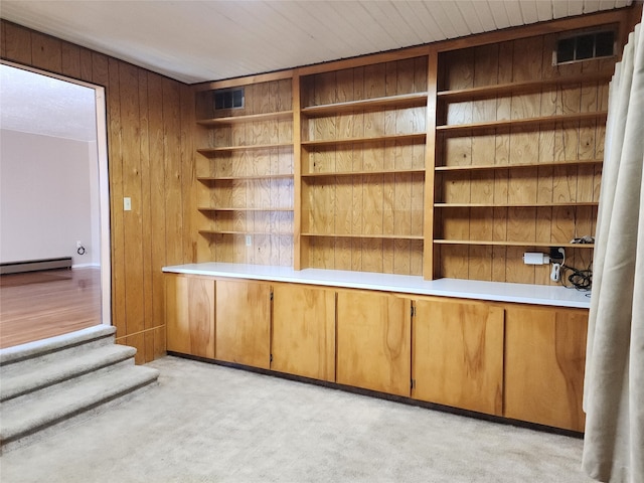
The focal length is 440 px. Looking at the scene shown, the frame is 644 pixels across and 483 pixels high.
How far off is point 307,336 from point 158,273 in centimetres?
154

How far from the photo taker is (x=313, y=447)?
242 cm

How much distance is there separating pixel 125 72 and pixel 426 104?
94.5 inches

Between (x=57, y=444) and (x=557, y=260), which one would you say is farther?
(x=557, y=260)

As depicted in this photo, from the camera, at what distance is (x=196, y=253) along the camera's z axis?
4.27m

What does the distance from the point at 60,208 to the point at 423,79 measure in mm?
7013

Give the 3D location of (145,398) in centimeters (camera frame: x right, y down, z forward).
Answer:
(-122, 109, 305)

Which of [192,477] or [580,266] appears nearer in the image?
[192,477]

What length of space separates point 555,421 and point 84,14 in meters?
3.69

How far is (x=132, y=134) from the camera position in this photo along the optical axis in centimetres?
363

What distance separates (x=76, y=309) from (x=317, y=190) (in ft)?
8.82

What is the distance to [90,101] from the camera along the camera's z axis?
16.8ft

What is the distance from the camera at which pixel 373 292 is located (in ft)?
10.00

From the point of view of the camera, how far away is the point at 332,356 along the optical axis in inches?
126

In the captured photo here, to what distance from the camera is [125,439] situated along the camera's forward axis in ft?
8.21

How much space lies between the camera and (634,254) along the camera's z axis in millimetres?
924

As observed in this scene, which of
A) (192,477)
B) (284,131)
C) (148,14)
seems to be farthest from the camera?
(284,131)

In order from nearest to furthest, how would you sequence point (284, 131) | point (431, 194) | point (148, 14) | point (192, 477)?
point (192, 477) < point (148, 14) < point (431, 194) < point (284, 131)

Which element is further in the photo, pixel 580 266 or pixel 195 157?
pixel 195 157

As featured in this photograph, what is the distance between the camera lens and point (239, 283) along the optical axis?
357 cm

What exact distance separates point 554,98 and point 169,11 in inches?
99.1

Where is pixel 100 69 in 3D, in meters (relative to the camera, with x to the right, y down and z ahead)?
(-1.68, -1.30, 3.34)

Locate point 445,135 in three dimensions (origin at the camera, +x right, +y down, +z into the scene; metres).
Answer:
(0.92, -0.79, 3.29)
